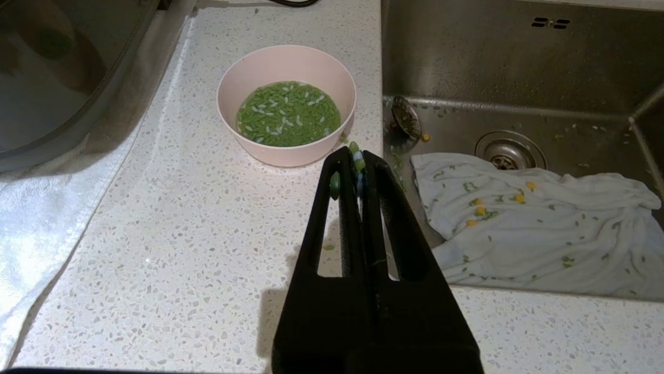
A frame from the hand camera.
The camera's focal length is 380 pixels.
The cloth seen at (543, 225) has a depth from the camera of 563 mm.
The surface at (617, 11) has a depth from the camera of 531 mm.
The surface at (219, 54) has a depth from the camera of 415 mm.
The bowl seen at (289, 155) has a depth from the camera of 314 mm.
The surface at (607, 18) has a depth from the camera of 539 mm.
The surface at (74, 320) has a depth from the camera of 274 mm.
